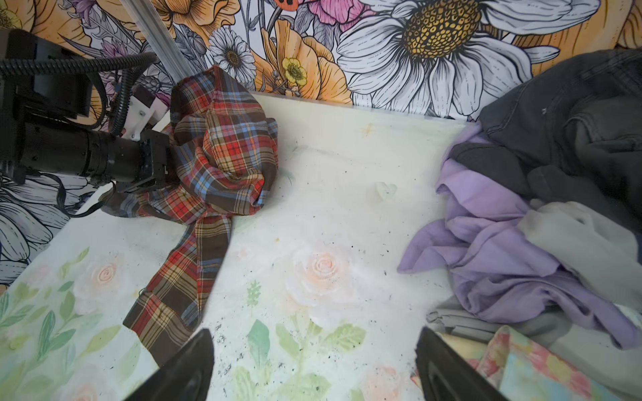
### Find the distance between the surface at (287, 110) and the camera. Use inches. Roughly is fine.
20 in

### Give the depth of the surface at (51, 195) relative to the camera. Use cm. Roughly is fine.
47 cm

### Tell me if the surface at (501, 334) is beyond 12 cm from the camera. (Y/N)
Y

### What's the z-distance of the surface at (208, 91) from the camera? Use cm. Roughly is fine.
41 cm

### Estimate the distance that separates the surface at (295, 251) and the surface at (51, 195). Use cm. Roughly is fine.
54 cm

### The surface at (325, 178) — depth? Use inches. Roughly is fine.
16 in

